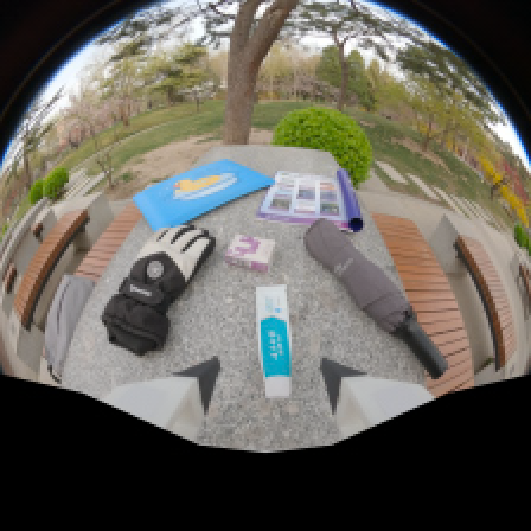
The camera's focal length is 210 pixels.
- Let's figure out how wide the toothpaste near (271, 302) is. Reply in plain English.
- It's about 1.5 inches across.
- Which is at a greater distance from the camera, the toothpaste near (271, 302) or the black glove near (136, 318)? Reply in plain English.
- The more distant is the toothpaste.
